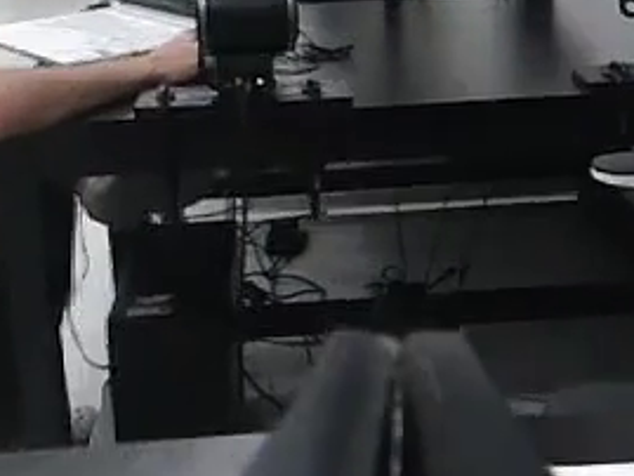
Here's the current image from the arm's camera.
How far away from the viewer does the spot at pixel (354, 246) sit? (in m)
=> Roughly 2.688 m.
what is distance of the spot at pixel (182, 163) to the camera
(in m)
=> I'd say 1.352 m.
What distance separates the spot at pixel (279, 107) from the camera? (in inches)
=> Depth: 52.5 in.
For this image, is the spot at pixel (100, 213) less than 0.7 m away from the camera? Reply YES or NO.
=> NO
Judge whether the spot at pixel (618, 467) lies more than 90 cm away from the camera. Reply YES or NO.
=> NO
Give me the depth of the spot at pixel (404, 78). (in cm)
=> It's about 144.8 cm away.
